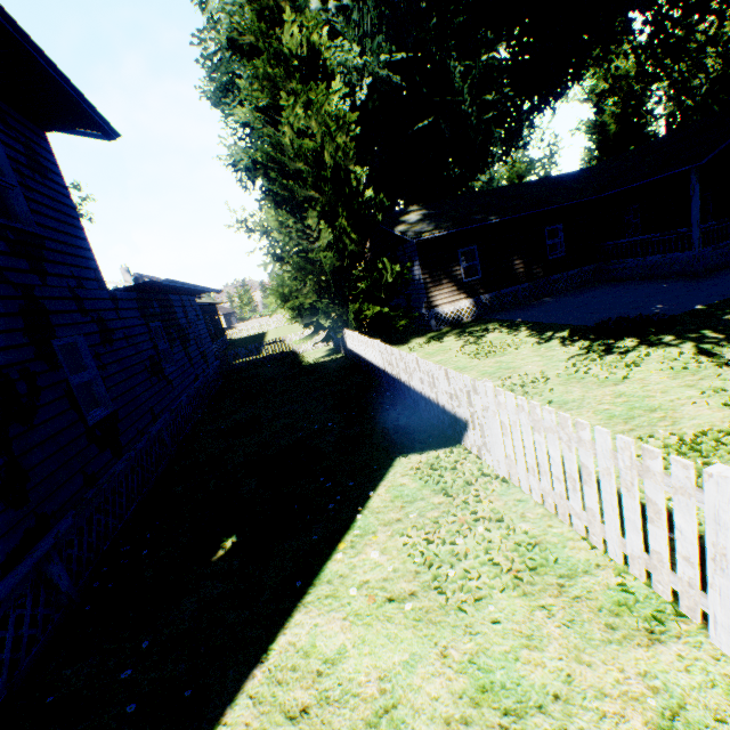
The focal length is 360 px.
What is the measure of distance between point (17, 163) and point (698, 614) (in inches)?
442

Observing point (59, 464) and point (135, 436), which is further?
point (135, 436)

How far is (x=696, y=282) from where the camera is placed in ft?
47.8

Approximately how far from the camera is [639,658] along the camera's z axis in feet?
9.25

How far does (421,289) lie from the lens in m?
18.2

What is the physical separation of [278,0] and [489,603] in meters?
18.9

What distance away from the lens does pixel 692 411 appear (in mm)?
5891

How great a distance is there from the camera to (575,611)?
10.8ft

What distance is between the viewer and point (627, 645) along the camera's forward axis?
293 centimetres

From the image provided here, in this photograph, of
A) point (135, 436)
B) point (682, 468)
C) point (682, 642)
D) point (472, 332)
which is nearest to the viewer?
point (682, 468)

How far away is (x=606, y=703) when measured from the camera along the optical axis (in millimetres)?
2611

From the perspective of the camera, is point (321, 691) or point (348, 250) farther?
point (348, 250)

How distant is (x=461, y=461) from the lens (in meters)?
6.13

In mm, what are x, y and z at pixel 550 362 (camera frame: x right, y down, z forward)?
(4951, -76, 9750)

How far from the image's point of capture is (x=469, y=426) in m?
5.98

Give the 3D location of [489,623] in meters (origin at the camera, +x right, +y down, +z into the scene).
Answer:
(1.15, 2.38, 3.37)

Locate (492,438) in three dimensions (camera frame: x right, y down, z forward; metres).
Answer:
(1.86, 1.08, 5.34)

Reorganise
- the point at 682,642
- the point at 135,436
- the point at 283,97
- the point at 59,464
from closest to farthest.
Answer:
the point at 682,642, the point at 59,464, the point at 135,436, the point at 283,97

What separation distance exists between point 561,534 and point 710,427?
10.7 ft

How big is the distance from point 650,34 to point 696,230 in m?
7.44

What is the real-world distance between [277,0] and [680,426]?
59.2 ft

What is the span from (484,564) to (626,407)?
4414mm
